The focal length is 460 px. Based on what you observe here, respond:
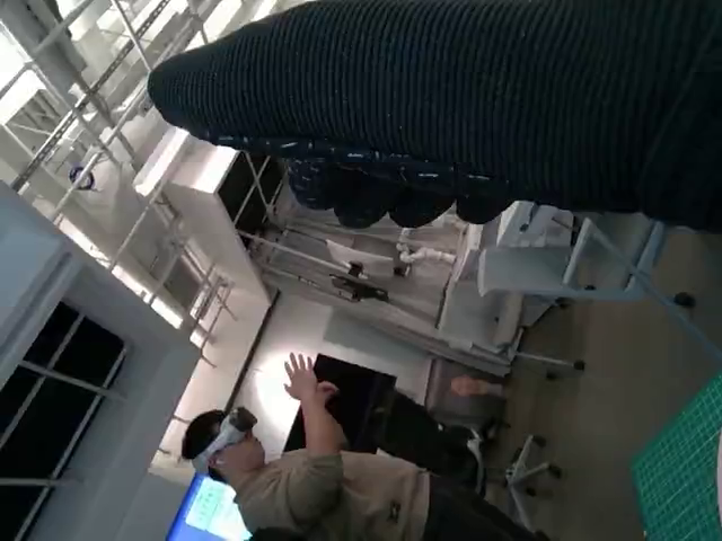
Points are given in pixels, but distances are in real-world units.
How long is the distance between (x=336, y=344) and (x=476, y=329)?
1.894m

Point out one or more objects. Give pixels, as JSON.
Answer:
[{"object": "person", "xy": [328, 475]}]

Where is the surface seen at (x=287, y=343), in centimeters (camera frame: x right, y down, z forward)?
(-75.7, 77.4, 472.8)

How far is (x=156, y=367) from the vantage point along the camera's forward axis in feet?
10.689

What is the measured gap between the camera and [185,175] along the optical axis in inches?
129.14

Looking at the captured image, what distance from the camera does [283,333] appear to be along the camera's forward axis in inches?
188.02

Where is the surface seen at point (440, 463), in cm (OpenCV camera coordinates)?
(46.7, 113.0, 262.0)

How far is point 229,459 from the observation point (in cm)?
120.3

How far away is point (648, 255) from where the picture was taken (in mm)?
1248

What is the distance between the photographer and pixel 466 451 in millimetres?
2628

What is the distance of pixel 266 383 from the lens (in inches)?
178.94

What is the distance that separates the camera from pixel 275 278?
486.0 cm
